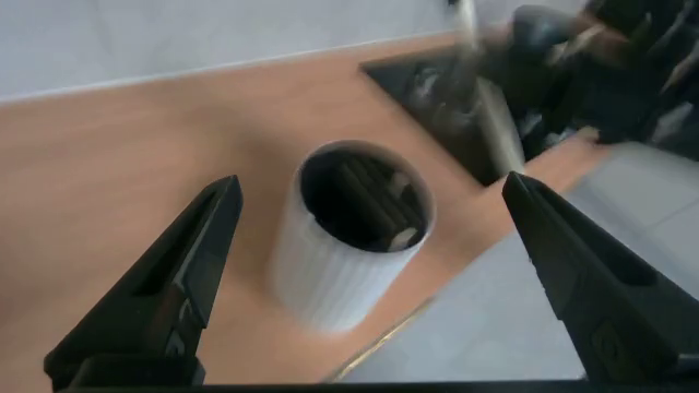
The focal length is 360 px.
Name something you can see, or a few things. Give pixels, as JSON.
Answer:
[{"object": "holder", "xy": [350, 236]}]

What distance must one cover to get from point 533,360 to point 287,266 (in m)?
1.490

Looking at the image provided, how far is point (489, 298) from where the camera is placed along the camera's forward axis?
1538 mm

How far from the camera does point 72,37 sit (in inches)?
21.07

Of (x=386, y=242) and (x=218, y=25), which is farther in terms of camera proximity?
(x=218, y=25)

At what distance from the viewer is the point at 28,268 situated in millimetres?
405

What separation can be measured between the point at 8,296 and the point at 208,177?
0.899ft

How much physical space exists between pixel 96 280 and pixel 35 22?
0.385 meters

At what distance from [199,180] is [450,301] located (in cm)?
122.7

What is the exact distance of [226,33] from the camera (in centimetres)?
68.6

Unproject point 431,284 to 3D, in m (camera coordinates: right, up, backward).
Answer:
(0.134, -0.132, -0.560)

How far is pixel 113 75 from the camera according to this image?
61.7cm

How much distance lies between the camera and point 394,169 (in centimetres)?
39.6

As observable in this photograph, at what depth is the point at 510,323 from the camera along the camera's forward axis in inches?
59.65

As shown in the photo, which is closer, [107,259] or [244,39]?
[107,259]

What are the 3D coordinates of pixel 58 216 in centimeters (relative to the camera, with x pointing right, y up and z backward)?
(-37.7, -2.0, -45.2)

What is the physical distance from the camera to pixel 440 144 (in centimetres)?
81.0

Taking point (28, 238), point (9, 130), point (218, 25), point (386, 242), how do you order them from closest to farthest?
point (386, 242) → point (28, 238) → point (9, 130) → point (218, 25)
